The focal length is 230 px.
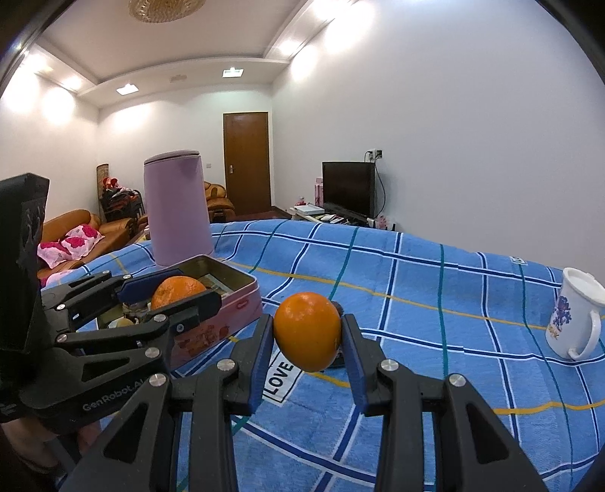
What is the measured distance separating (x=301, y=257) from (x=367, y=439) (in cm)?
29.8

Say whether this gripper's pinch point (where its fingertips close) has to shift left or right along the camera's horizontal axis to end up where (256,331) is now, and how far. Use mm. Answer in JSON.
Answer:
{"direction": "left", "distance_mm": 24}

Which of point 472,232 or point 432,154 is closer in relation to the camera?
point 472,232

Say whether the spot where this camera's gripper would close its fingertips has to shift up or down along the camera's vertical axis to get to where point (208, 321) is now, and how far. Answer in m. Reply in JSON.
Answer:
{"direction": "down", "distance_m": 0.025}

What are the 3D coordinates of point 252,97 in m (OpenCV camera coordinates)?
(-1.034, -3.155, 3.602)

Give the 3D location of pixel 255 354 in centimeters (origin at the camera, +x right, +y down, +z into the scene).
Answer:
(-2.0, 3.7, 8.7)

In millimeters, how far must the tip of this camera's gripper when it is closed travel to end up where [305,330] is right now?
26

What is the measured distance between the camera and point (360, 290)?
12.75 inches

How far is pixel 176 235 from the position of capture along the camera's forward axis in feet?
1.263

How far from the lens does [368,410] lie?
63 mm

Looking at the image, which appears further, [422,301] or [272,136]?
[272,136]

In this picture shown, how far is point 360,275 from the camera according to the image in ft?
1.145

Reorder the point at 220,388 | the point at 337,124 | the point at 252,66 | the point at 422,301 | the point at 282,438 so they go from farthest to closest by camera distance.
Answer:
1. the point at 252,66
2. the point at 337,124
3. the point at 422,301
4. the point at 282,438
5. the point at 220,388

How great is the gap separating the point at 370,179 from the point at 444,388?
178.3 centimetres

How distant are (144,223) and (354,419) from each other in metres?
3.672

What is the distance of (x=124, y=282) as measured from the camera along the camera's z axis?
0.423ft

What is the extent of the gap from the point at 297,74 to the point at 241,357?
3734mm

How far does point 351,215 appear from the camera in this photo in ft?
6.303

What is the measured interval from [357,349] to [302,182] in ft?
10.547

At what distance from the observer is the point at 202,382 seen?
6.6 cm

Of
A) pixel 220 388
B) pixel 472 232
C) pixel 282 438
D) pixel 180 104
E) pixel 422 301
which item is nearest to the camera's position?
pixel 220 388

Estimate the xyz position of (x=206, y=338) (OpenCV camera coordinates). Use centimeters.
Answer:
(-10.4, 8.2, 21.8)

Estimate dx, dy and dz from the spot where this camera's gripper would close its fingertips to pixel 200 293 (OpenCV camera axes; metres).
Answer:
(-0.066, -0.016, 0.004)

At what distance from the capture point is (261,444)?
0.420ft

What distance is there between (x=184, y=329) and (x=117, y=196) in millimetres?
4257

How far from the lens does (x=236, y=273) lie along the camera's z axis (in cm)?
29.7

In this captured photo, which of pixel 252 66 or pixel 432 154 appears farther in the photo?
pixel 252 66
